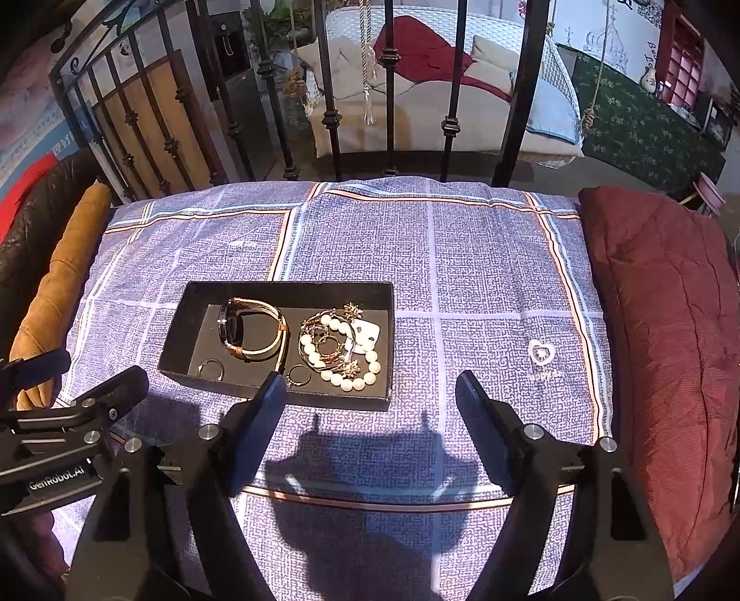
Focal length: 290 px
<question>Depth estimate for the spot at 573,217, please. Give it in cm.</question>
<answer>I'd estimate 30.0 centimetres.</answer>
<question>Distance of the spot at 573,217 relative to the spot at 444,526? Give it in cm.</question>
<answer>Roughly 38.3 centimetres in a straight line.</answer>
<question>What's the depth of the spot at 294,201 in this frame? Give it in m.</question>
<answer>About 0.345 metres.</answer>
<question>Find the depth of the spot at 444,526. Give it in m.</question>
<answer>About 0.153 metres from the camera.</answer>
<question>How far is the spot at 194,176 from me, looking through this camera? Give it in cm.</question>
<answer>Estimated at 62.3 centimetres.</answer>
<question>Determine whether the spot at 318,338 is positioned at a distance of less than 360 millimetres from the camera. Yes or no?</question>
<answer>yes</answer>
